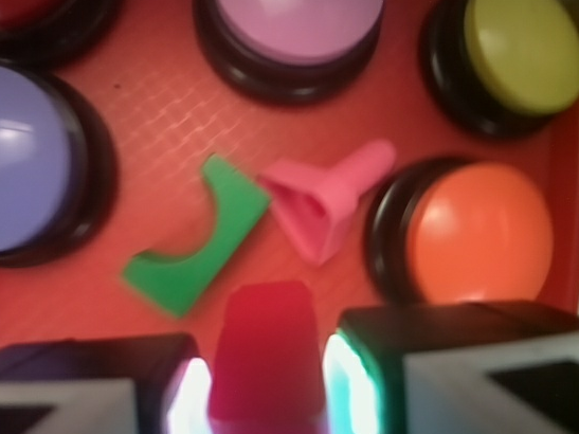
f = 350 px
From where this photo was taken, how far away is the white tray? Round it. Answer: No white tray in this image.
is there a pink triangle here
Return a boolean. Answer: True
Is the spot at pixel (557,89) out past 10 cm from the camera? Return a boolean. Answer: True
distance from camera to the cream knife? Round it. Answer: Can't see any cream knife.
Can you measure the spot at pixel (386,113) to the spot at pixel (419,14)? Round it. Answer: Around 6 cm.
